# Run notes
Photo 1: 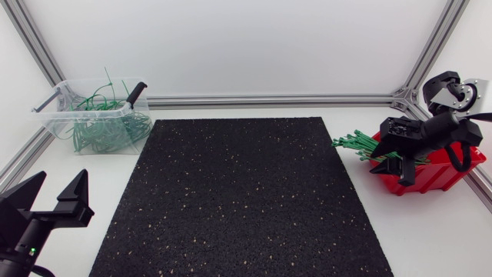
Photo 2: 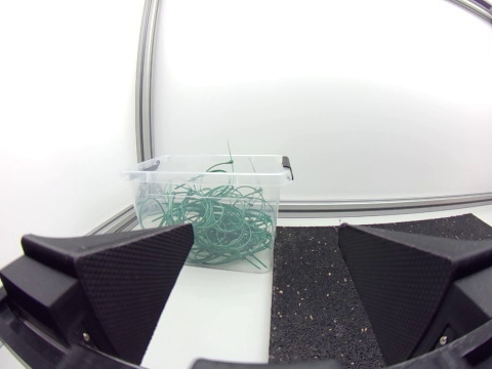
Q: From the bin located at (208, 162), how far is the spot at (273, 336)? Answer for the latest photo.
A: 14.1 inches.
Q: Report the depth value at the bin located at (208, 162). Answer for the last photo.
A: 19.1 inches.
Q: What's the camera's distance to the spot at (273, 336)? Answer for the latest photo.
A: 8.9 inches.
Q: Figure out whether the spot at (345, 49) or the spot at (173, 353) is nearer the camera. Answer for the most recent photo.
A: The spot at (173, 353).
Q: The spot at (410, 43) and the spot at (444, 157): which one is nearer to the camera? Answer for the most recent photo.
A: The spot at (410, 43).
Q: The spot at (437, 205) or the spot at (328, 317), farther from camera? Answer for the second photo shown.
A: The spot at (437, 205).
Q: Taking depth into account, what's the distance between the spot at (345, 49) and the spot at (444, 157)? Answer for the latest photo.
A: 18.5 inches.
